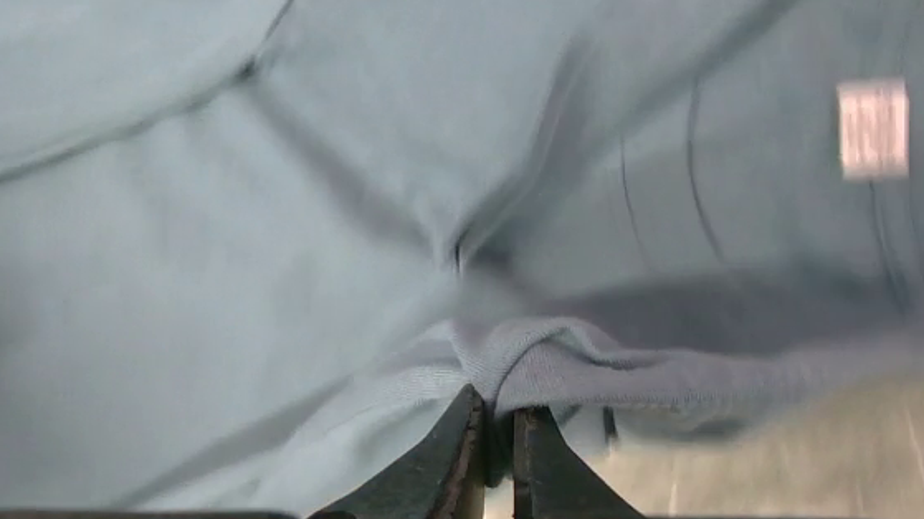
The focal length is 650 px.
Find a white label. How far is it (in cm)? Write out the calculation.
Location: (873, 106)
Opposite edges: (873, 81), (875, 177)
Span in pixels = sqrt((875 - 873)**2 + (177 - 81)**2) = 96 px
Real span ~ 3.1 cm
Distance = focal length * real span / span in pixels = 650 * 3.1 / 96 = 21.0 cm
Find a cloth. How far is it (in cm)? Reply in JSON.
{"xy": [316, 180], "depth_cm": 24.7}
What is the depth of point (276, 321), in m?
0.26
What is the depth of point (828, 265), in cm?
20.9
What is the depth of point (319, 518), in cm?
7.6
